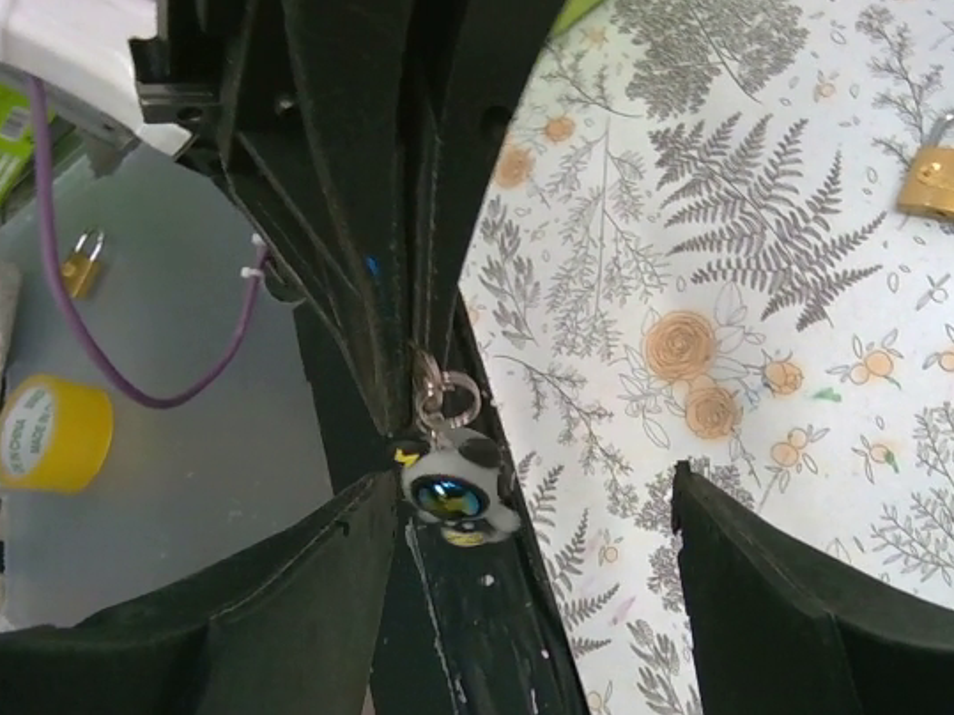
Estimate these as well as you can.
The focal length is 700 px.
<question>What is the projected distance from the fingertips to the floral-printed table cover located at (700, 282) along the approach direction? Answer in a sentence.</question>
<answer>Along the tool axis, the floral-printed table cover sits beyond the tool tip by 0.211 metres.</answer>
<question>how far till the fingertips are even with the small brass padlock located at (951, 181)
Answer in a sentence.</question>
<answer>The forward offset of the small brass padlock located at (951, 181) from the gripper's fingertips along the gripper's pointing direction is 0.203 metres.</answer>
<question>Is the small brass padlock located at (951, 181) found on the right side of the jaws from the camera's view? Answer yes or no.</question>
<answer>Yes</answer>
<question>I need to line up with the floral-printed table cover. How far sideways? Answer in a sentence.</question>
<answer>To be in line with the floral-printed table cover, the fingertips should slide 0.087 metres to the right.</answer>
